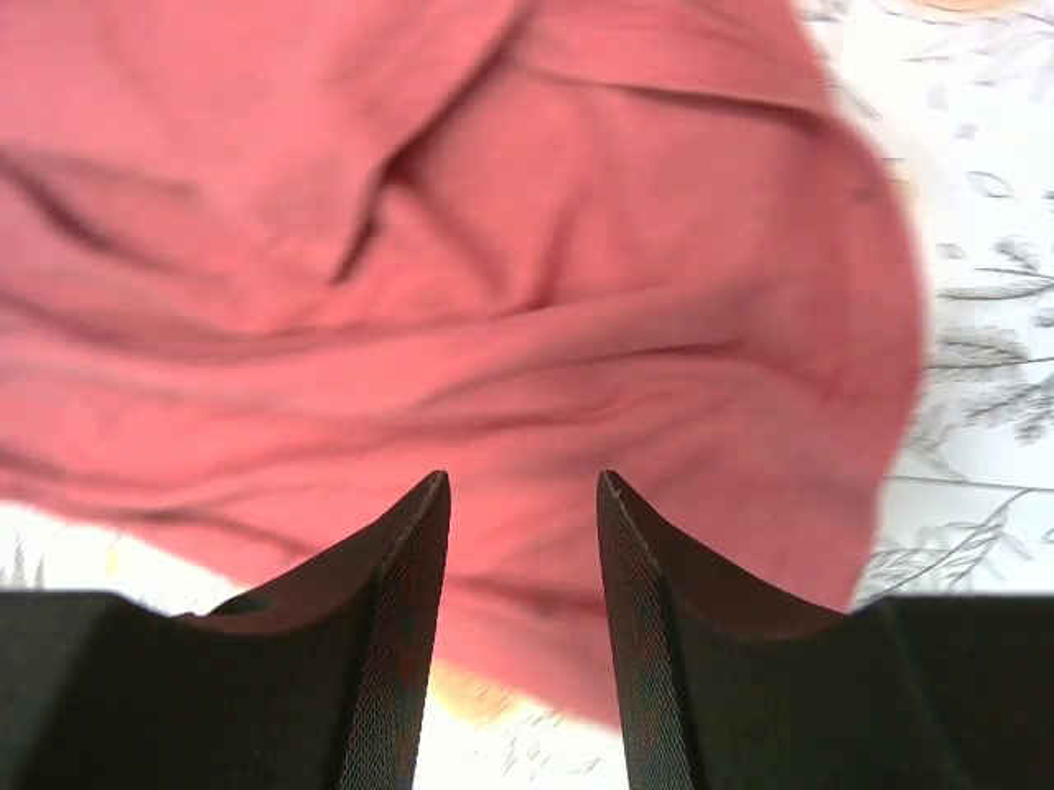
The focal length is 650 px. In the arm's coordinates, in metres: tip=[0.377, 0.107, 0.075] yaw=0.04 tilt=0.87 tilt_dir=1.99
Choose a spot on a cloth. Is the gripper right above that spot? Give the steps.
Cloth: at (335, 250)
Going straight down, the gripper lands at: (604, 446)
Offset right in the image ≈ -0.104 m
Offset up in the image ≈ 0.067 m
Image right, in the arm's axes = (cos(yaw), sin(yaw)) = (cos(0.04), sin(0.04)) = (0.999, 0.040)
Image up, in the arm's axes = (-sin(yaw), cos(yaw)) = (-0.040, 0.999)
Move = offset right × image right + offset up × image up = -0.104 × (0.999, 0.040) + 0.067 × (-0.040, 0.999) = (-0.107, 0.063) m
New position = tip + move = (0.377, 0.107) + (-0.107, 0.063) = (0.270, 0.170) m
Distance to move = √((-0.107)² + 0.063²) = 0.124 m
Lined up (within 0.02 m)? 0.124 ≥ 0.02, so no
